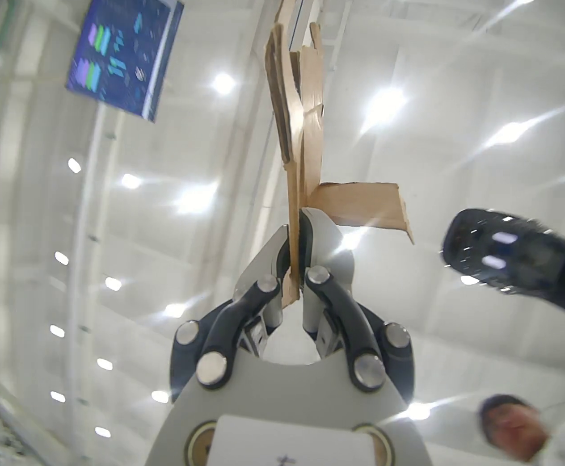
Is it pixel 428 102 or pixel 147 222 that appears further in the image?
pixel 147 222

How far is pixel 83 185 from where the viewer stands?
357.9 centimetres

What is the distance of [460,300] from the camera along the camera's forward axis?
3156mm

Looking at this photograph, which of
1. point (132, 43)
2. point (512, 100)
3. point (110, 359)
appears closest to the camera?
point (132, 43)

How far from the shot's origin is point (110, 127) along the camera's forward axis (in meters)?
3.536

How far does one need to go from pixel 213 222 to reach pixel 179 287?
4.771 ft

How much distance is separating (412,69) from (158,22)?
12.236ft

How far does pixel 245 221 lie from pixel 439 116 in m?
3.562

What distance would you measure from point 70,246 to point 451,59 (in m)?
7.100

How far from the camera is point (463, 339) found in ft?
10.413

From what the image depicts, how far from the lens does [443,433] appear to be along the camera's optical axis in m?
3.356

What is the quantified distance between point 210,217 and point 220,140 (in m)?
1.412

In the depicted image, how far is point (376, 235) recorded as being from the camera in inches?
135.25

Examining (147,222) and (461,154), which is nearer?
(461,154)

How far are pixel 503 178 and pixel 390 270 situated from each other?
205.7 cm

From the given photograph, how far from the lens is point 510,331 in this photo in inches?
115.58

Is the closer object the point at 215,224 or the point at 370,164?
the point at 370,164

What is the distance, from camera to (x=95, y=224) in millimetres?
3760

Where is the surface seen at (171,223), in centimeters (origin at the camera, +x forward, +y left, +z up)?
(400.7, 204.1, 18.5)

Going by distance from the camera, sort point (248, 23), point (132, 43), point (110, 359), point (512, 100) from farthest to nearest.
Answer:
point (110, 359), point (248, 23), point (512, 100), point (132, 43)

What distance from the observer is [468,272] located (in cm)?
42.8

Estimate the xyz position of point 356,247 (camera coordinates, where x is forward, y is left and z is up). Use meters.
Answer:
(3.536, -1.262, -0.234)

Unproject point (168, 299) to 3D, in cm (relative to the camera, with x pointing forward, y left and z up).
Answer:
(417.4, 217.6, -128.5)
